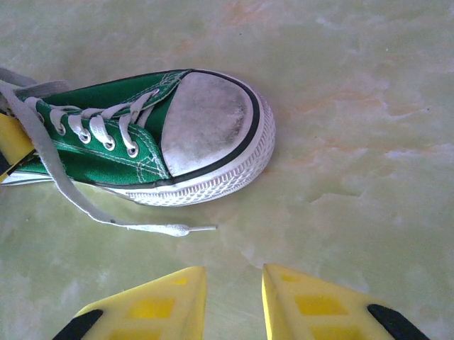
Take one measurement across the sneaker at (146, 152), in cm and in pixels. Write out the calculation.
Real span ≈ 13.8 cm
Opposite edges: (36, 152), (271, 152)
Span in pixels = 271 − 36 = 235 px
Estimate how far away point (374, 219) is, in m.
0.149
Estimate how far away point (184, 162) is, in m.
0.148
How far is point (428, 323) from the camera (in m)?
0.129
